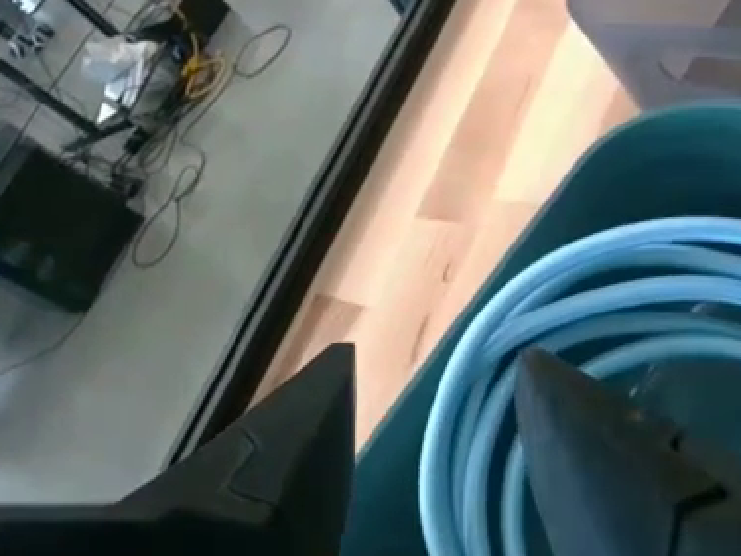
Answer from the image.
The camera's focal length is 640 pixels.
How far in the gripper's pointing direction does the blue bin seen at 708,158 lie beyond the fingertips? 88 millimeters
The gripper should point straight at the blue bin seen at 708,158. How far must it move in each in-plane direction? 85 millimeters to the right / 21 millimeters up
